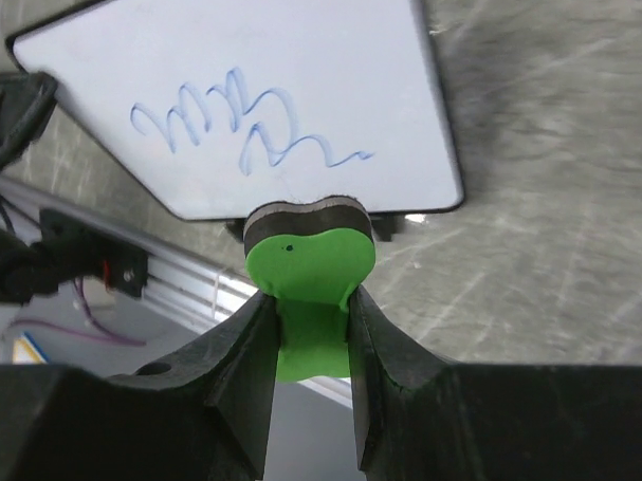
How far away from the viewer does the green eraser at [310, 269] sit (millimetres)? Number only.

119

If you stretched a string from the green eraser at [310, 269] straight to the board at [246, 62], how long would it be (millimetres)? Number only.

184

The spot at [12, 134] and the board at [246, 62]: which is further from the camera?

spot at [12, 134]

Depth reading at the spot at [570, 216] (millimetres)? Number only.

296

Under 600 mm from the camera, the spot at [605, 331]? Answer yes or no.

Yes

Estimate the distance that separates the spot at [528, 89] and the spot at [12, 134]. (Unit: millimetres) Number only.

382

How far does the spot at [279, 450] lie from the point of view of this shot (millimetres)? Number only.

503

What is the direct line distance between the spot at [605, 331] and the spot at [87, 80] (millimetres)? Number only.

431

